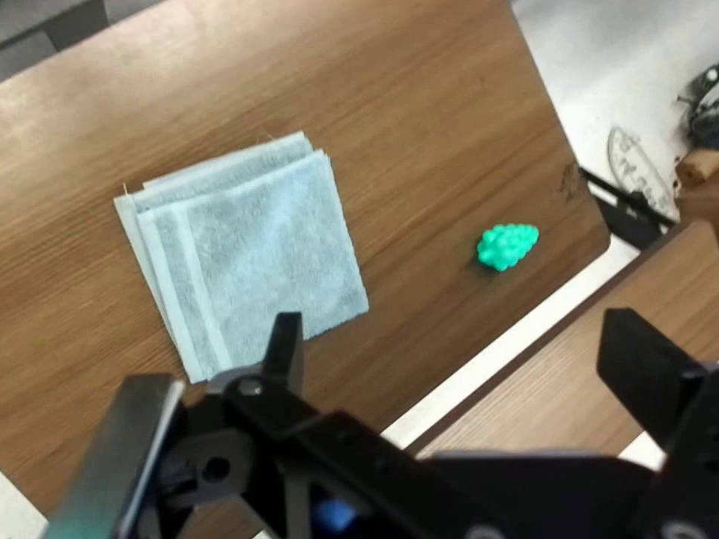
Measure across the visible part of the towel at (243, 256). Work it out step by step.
Physical size ≈ 18.4 cm
Edge pixels: (152, 291), (345, 219)
Size in pixels = sqrt((345 - 152)^2 + (291 - 219)^2) = 206 px
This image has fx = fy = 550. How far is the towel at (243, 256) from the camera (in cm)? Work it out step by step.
Depth = focal length * physical size / size in pixels = 550 * 18.4 / 206 = 49.1 cm
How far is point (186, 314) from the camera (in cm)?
48.1
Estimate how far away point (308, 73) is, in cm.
49.8
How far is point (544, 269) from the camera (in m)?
0.60
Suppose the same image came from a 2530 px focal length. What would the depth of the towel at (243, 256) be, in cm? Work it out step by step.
Depth = focal length * physical size / size in pixels = 2530 * 18.4 / 206 = 226.0 cm
